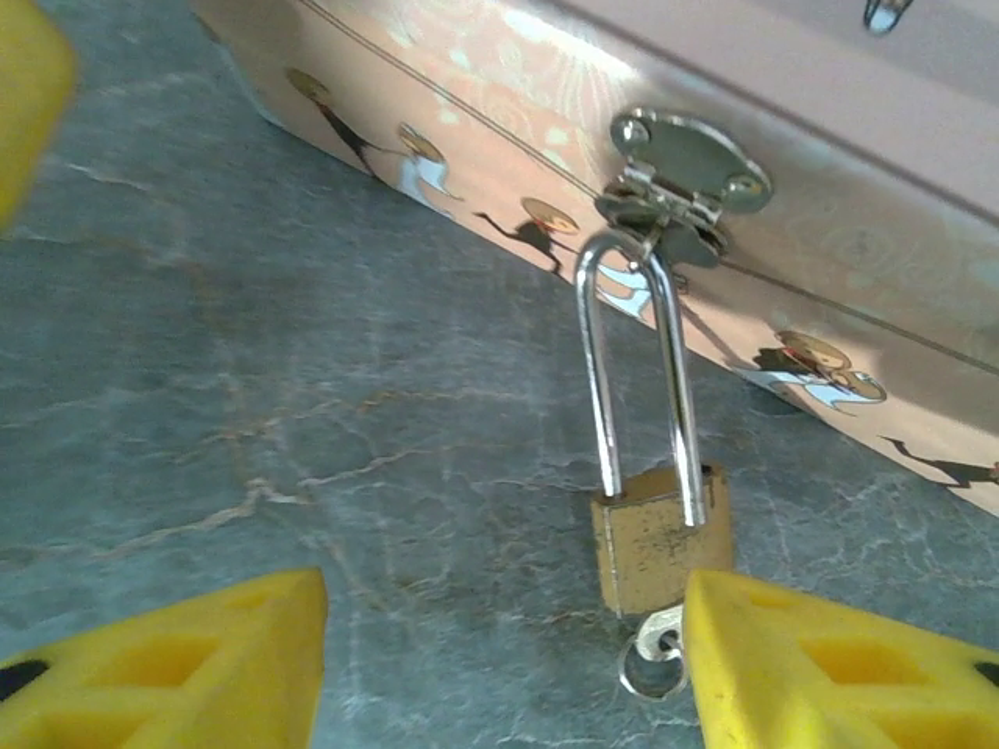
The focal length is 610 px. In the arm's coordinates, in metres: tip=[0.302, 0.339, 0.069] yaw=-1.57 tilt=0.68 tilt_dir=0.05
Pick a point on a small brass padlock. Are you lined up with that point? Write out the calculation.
Small brass padlock: at (662, 550)
Spot straight below the gripper: (517, 567)
Offset right in the picture: about 0.030 m
Offset up in the picture: about 0.005 m
Picture right, in the arm's axes = (cos(yaw), sin(yaw)) = (cos(-1.57), sin(-1.57)) = (0.001, -1.000)
Picture up, in the arm's axes = (-sin(yaw), cos(yaw)) = (1.000, 0.001)
Move = offset right * picture right + offset up * picture up = 0.030 * (0.001, -1.000) + 0.005 * (1.000, 0.001) = (0.005, -0.030) m
New position = tip + move = (0.302, 0.339) + (0.005, -0.030) = (0.307, 0.309) m
Distance to move = sqrt(0.005^2 + (-0.030)^2) = 0.030 m
Lined up (within 0.02 m)? 0.030 >= 0.02, so no
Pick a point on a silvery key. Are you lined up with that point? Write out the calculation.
Silvery key: at (653, 653)
Spot straight below the gripper: (517, 567)
Offset right in the picture: about 0.030 m
Offset up in the picture: about -0.019 m
Picture right, in the arm's axes = (cos(yaw), sin(yaw)) = (cos(-1.57), sin(-1.57)) = (0.001, -1.000)
Picture up, in the arm's axes = (-sin(yaw), cos(yaw)) = (1.000, 0.001)
Move = offset right * picture right + offset up * picture up = 0.030 * (0.001, -1.000) + (-0.019) * (1.000, 0.001) = (-0.019, -0.030) m
New position = tip + move = (0.302, 0.339) + (-0.019, -0.030) = (0.283, 0.309) m
Distance to move = sqrt((-0.019)^2 + (-0.030)^2) = 0.036 m
Lined up (within 0.02 m)? 0.036 >= 0.02, so no
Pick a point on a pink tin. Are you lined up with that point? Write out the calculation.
Pink tin: at (515, 86)
Spot straight below the gripper: (517, 567)
Offset right in the picture: about 0.002 m
Offset up in the picture: about 0.073 m
Picture right, in the arm's axes = (cos(yaw), sin(yaw)) = (cos(-1.57), sin(-1.57)) = (0.001, -1.000)
Picture up, in the arm's axes = (-sin(yaw), cos(yaw)) = (1.000, 0.001)
Move = offset right * picture right + offset up * picture up = 0.002 * (0.001, -1.000) + 0.073 * (1.000, 0.001) = (0.073, -0.002) m
New position = tip + move = (0.302, 0.339) + (0.073, -0.002) = (0.375, 0.337) m
Distance to move = sqrt(0.073^2 + (-0.002)^2) = 0.073 m
Lined up (within 0.02 m)? 0.073 >= 0.02, so no
